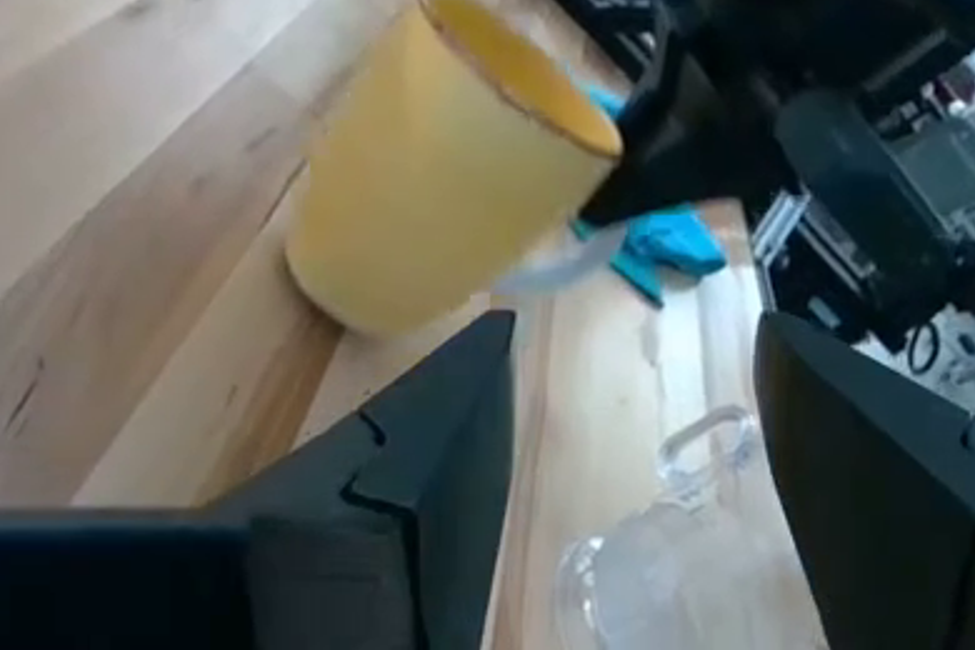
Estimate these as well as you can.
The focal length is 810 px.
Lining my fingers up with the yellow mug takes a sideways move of 1.7 inches left.
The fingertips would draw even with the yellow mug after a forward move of 5.4 inches.
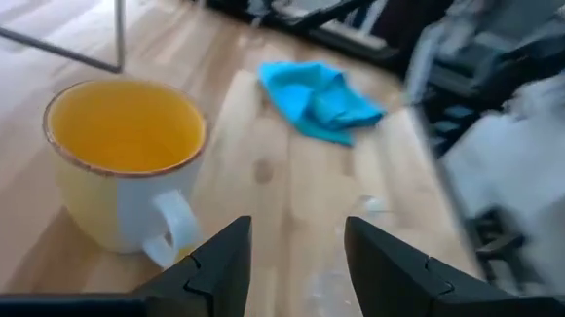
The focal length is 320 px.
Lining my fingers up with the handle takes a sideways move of 2.7 inches left.
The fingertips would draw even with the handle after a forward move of 2.4 inches.
